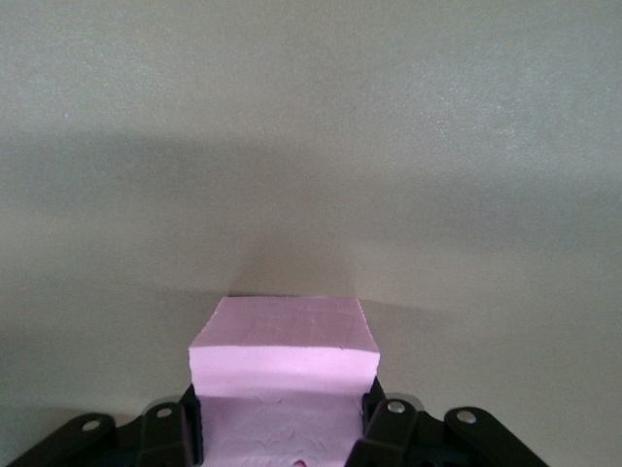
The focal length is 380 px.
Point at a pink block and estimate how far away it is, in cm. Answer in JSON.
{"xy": [284, 367], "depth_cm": 11.9}
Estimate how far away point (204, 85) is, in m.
0.15
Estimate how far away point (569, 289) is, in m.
0.18
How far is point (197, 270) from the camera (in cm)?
17.3
